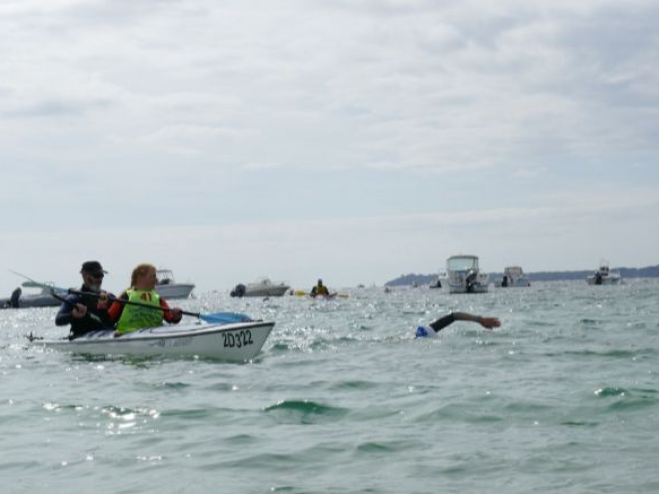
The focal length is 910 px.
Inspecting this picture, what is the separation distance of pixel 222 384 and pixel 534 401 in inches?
159

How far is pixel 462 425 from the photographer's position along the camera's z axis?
774 cm

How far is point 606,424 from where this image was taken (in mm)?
7616

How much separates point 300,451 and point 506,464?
156 cm

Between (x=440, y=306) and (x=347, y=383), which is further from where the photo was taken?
(x=440, y=306)

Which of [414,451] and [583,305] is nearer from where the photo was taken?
[414,451]

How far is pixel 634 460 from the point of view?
6168 mm

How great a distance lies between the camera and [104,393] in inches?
418

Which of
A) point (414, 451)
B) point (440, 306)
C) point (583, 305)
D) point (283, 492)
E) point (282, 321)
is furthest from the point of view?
point (440, 306)

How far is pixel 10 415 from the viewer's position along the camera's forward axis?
30.1ft

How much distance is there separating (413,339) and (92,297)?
626 centimetres

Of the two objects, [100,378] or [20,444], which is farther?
[100,378]

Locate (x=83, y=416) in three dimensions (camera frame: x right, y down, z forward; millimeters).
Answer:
(-2404, 1655, 8907)

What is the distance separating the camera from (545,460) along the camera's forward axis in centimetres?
623

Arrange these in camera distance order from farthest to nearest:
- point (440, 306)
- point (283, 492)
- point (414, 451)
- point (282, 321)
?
point (440, 306)
point (282, 321)
point (414, 451)
point (283, 492)

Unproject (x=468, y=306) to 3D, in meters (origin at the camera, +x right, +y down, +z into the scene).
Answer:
(6.64, 2.86, 43.54)

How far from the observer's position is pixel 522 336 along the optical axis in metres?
18.5

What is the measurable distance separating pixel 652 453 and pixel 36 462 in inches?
176

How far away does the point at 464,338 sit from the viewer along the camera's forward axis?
1754 cm

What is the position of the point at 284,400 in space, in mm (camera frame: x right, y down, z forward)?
(-469, 1595, 9463)

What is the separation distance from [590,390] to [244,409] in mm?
3615

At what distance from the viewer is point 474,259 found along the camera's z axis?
7977cm

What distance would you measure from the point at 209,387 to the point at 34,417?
2428mm
